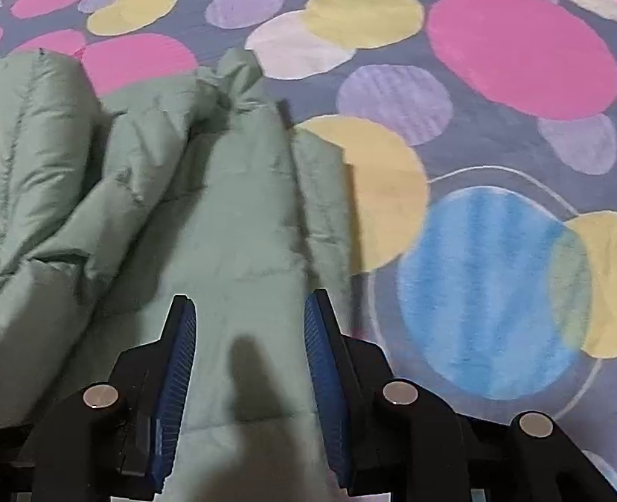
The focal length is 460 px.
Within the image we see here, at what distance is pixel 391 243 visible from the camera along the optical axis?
231mm

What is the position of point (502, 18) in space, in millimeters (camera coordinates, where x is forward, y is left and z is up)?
(323, -169, 186)

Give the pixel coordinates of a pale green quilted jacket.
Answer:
(37, 202)

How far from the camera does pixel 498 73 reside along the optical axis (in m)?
0.288

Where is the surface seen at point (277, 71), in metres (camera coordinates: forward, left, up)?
(0.309, 0.021, 0.128)

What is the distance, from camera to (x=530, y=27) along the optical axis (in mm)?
315

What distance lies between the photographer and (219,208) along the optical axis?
0.640ft

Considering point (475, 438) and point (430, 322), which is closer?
point (475, 438)

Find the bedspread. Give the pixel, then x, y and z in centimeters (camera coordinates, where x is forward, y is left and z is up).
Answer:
(506,54), at (29.8, -15.3, 14.1)

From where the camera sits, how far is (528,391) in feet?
0.611

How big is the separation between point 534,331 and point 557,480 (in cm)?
15.4

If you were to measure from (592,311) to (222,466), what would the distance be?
0.187m

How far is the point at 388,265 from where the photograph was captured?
0.225 meters

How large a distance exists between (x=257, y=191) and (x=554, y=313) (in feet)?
0.513

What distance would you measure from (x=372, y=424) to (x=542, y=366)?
153 millimetres

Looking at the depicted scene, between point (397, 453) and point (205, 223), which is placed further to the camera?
point (205, 223)

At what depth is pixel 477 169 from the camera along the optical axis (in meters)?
0.249

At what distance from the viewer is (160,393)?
8.0cm

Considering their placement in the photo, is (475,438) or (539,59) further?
(539,59)
